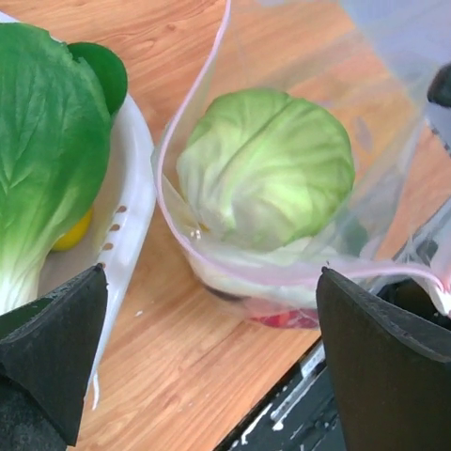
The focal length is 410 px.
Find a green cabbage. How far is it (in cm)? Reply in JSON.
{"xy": [266, 163], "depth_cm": 19.9}
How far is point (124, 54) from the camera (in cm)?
42.6
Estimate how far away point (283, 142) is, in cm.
20.1
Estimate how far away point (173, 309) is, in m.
0.379
